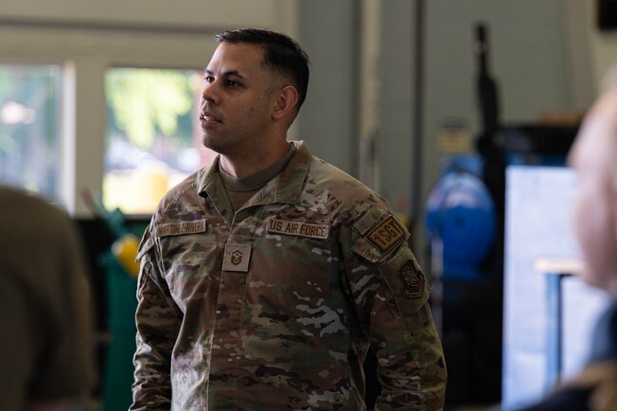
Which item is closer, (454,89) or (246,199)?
(246,199)

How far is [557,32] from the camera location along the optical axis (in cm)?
1585

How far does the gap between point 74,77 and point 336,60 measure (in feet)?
7.24

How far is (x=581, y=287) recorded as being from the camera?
829 cm

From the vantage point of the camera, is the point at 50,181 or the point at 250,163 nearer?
the point at 250,163

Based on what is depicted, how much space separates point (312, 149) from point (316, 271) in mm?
10261

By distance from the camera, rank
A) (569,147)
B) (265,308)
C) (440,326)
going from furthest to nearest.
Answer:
1. (440,326)
2. (569,147)
3. (265,308)

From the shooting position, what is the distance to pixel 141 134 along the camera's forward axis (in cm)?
1387

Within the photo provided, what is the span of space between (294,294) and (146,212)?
31.1 ft

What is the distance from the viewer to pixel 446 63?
15271 millimetres

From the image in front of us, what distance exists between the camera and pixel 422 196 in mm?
15167

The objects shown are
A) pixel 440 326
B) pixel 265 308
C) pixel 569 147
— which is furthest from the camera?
pixel 440 326

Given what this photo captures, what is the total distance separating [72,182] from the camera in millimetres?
13437

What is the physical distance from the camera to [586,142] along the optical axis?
2153 mm

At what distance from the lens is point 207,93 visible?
16.1 feet

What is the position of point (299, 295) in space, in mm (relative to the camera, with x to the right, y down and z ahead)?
(-19, 194, 4401)

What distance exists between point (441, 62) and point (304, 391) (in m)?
11.0

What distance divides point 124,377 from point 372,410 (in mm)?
1650

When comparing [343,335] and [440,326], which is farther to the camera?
[440,326]

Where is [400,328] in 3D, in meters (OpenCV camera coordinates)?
(0.20, 0.26, 4.40)

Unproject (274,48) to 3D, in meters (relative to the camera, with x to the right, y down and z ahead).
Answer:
(-0.08, -0.39, 5.11)

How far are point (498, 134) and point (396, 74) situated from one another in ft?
6.06

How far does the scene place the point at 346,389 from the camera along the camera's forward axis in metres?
4.42
